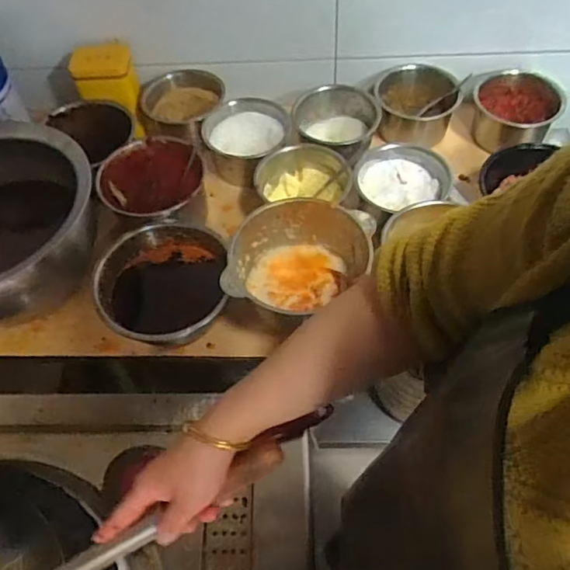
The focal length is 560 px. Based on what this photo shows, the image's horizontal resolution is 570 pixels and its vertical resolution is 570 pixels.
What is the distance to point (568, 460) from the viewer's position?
24.1 centimetres

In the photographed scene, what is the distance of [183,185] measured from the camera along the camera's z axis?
772mm

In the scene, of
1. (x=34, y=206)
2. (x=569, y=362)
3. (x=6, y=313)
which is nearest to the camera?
(x=569, y=362)

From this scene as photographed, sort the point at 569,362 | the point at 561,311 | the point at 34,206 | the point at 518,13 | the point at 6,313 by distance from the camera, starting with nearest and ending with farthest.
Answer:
the point at 569,362
the point at 561,311
the point at 6,313
the point at 34,206
the point at 518,13

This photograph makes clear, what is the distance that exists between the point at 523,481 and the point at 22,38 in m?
1.086

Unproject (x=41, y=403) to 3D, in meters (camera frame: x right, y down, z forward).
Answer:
(-0.326, 0.159, 0.755)

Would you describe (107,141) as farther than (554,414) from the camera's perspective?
Yes

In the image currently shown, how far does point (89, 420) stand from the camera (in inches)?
29.63

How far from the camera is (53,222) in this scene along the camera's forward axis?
937 millimetres

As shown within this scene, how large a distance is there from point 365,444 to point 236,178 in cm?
71.5

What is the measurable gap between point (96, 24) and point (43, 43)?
0.104 meters

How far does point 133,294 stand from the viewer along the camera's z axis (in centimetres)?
78.7

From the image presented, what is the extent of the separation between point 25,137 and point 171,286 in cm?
27.9

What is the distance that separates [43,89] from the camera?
100.2 cm

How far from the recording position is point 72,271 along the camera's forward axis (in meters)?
0.747

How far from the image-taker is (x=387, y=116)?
0.856 meters

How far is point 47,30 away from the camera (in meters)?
0.992

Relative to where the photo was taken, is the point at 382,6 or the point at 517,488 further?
the point at 382,6

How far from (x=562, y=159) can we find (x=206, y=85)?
2.473 feet

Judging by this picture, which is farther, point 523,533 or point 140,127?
point 140,127

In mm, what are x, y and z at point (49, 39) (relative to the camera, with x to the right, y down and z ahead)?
(-423, -441, 1011)

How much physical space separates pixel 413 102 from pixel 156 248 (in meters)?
0.500

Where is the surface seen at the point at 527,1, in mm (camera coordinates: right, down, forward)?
(451, -528, 1048)
